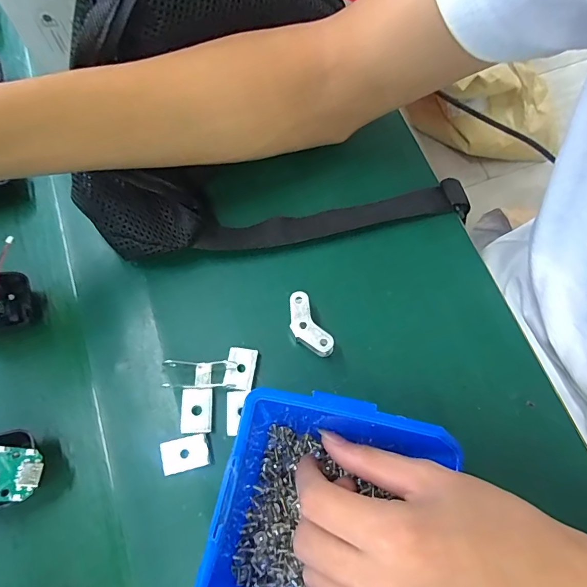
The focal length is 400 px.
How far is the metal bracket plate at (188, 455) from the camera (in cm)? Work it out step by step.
Edge pixels: (161, 460), (209, 448)
Real span ≈ 3.1 cm
Span in pixels = √((209 − 161)² + (460 − 448)²) = 49 px
Depth = focal length × real span ÷ span in pixels = 400 × 3.1 ÷ 49 = 25.3 cm
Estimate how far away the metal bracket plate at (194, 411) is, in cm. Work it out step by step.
Edge pixels: (195, 387), (195, 434)
Real span ≈ 3.0 cm
Span in pixels = 434 − 387 = 47 px
Depth = focal length × real span ÷ span in pixels = 400 × 3.0 ÷ 47 = 25.5 cm
